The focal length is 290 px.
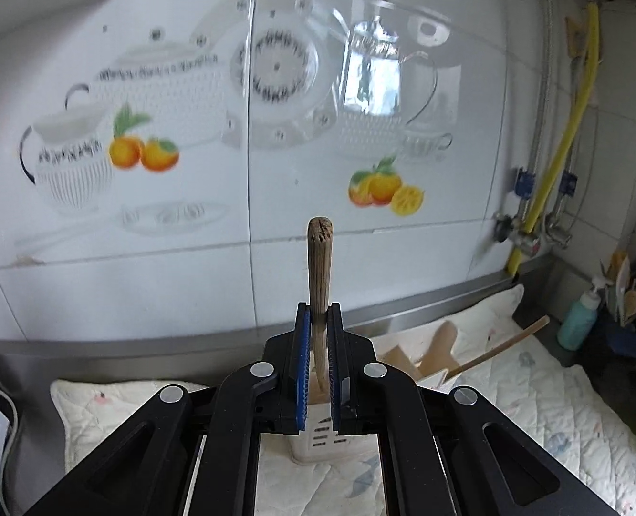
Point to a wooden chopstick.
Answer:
(320, 258)

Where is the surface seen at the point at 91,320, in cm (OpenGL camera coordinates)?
(-25.7, -7.6, -25.6)

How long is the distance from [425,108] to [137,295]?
1.198 feet

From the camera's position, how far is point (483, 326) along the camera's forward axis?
459 mm

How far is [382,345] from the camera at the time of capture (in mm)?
295

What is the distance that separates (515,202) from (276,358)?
46.8 cm

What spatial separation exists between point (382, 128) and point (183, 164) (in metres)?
0.192

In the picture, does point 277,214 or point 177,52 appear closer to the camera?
point 177,52

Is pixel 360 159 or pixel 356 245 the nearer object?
pixel 360 159

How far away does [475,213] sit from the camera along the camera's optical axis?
1.226ft

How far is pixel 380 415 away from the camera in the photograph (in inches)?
2.68

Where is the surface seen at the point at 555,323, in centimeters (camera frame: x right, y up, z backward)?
(53.5, -16.1, -49.5)

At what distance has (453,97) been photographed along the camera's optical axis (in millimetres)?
275

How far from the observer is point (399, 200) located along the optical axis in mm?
317

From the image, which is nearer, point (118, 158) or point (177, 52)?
point (177, 52)

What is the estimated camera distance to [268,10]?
0.589 ft

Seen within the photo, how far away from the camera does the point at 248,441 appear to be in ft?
0.185

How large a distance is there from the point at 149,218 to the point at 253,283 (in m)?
0.127
